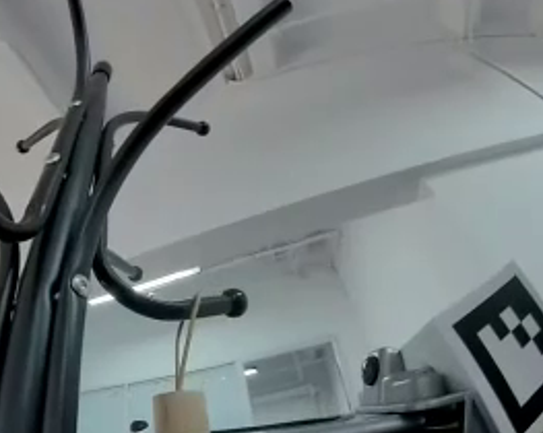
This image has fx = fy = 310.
> If I drew a straight line from the spot at pixel (153, 378) to the handle @ (180, 417), how long would it be? No need to be exact. Answer in a sentence.
The distance from the spot at pixel (153, 378) to the handle @ (180, 417) is 3.0 meters.
> distance from camera to the spot at pixel (62, 44)? No need to be exact. Answer in a sentence.
The spot at pixel (62, 44) sits 1.8 meters from the camera.
> If I'm looking through this camera, how far away is the spot at pixel (380, 155)? No need to be exact. Answer in a sentence.
The camera sees the spot at pixel (380, 155) at a depth of 1.4 meters.
> How far does the camera sit from the spot at pixel (217, 225)? No need to be exact. Answer in a sentence.
The camera depth at the spot at pixel (217, 225) is 1.3 meters.
> Okay, the spot at pixel (153, 378) versus the handle @ (180, 417): which one's closer to the camera? Answer in a sentence.
Of the spot at pixel (153, 378) and the handle @ (180, 417), the lower depth value goes to the handle @ (180, 417).
